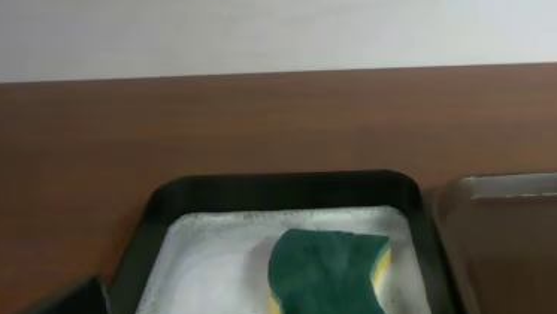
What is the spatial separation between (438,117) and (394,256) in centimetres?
23.5

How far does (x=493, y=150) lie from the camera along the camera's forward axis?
0.441 meters

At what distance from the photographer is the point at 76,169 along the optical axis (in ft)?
1.543

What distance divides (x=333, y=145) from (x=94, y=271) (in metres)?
0.229

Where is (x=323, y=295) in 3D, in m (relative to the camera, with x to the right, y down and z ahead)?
(0.026, 0.076, 0.272)

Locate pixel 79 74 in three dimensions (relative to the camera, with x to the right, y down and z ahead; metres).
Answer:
(-0.247, -0.106, 0.649)

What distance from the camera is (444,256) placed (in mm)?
307

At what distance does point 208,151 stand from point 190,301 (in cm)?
19.5

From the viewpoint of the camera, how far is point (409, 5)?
1.887 ft

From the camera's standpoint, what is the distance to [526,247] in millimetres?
329

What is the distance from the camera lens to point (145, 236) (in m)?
0.342

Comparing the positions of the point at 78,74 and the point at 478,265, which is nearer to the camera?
the point at 478,265

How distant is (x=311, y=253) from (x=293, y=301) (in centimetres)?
3.5

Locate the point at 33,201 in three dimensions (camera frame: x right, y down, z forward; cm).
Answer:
(-19.7, 3.5, 43.3)

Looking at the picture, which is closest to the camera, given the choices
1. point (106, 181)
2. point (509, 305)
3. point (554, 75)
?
point (509, 305)

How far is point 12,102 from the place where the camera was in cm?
60.5

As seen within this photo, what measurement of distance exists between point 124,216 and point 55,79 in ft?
1.077

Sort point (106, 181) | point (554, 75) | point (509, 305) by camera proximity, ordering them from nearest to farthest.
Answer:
point (509, 305) → point (106, 181) → point (554, 75)

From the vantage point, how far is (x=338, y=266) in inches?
11.34

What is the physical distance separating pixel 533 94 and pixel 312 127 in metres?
0.268

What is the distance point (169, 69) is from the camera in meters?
0.639

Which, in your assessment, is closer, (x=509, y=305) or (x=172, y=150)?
(x=509, y=305)

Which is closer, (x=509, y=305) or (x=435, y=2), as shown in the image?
(x=509, y=305)
